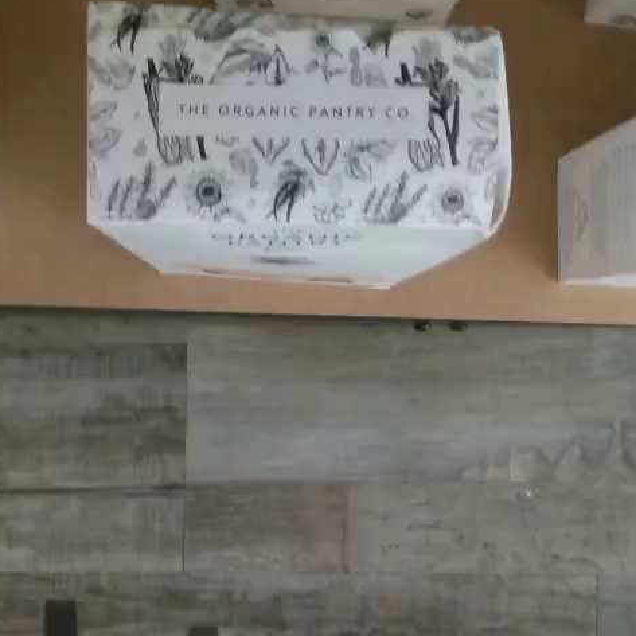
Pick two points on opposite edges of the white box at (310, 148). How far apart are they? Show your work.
Real size ≈ 12.2 cm
Edge pixels: (89, 133), (510, 163)
Size in pixels = sqrt((510 - 89)^2 + (163 - 133)^2) = 422 px
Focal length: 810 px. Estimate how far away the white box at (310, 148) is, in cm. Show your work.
Distance = focal length * real size / size in pixels = 810 * 12.2 / 422 = 23.4 cm
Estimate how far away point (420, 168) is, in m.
0.23
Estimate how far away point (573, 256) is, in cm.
40.2
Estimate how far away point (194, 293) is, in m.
0.41
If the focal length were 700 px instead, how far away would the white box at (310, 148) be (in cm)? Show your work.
Distance = focal length * real size / size in pixels = 700 * 12.2 / 422 = 20.2 cm
